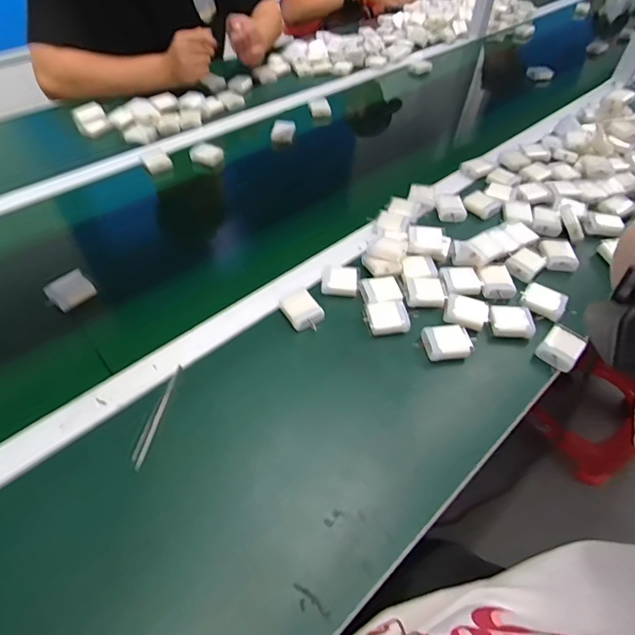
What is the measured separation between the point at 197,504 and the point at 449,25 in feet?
4.557

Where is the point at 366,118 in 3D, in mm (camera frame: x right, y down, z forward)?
(210, -851, 1797)

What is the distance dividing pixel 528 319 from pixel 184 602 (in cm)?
49.3

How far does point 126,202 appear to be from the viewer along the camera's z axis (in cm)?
210.3

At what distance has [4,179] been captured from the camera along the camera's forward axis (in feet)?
3.919

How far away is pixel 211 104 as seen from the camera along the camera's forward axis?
0.901 m

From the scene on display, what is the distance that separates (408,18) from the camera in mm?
1231

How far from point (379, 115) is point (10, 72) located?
1423mm

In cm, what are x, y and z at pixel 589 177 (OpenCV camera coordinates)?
(47.2, -24.2, 73.0)

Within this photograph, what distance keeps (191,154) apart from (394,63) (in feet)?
2.127

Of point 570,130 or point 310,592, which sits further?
point 570,130

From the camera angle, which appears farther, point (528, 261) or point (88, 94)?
point (88, 94)

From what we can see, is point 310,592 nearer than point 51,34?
Yes

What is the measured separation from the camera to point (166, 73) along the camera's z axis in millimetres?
929

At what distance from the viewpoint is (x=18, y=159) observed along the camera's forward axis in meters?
1.202

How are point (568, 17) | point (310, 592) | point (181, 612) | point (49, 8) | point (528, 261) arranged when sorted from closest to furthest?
point (310, 592)
point (181, 612)
point (528, 261)
point (49, 8)
point (568, 17)

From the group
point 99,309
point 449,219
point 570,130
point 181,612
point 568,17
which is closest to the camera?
point 181,612

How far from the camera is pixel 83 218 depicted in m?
2.068

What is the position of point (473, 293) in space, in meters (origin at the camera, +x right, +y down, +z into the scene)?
(0.210, -0.032, 0.568)

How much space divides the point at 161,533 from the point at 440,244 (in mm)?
494

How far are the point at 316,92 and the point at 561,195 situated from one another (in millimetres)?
565

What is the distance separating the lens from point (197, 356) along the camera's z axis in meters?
0.497

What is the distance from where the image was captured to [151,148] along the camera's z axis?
2.511 ft
